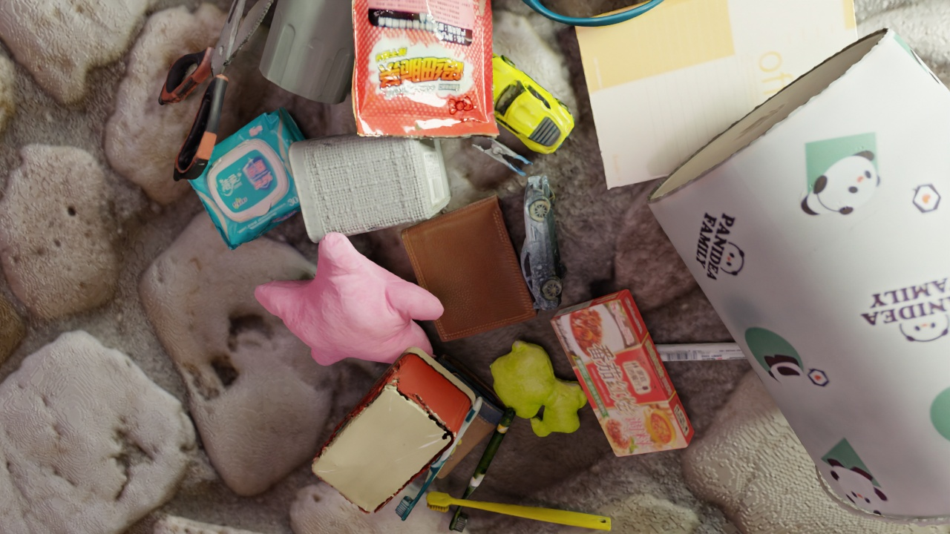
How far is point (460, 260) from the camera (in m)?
0.630
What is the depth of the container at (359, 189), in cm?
61.3
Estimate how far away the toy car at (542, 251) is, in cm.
60.7
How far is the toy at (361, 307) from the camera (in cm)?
65.9
